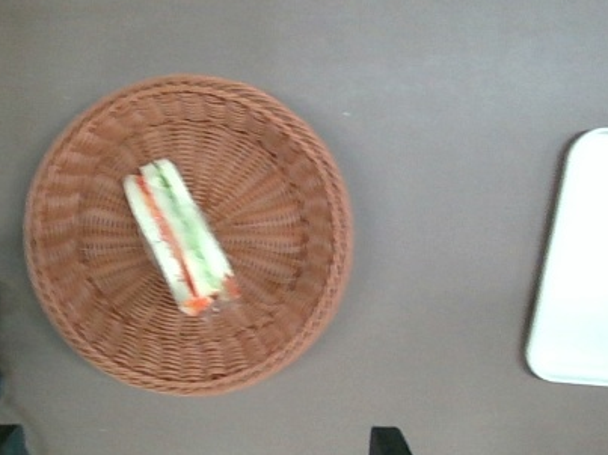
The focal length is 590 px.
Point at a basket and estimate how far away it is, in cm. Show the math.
Location: (263, 177)
Endpoints: (26, 235), (350, 235)
Size in the image = 350 − 26 = 324 px
Actual size ≈ 29.5 cm
Depth = focal length × actual size ÷ size in the image = 590 × 29.5 ÷ 324 = 53.7 cm
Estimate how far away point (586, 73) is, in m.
0.57
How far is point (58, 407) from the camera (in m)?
0.61
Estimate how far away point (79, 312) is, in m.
0.56
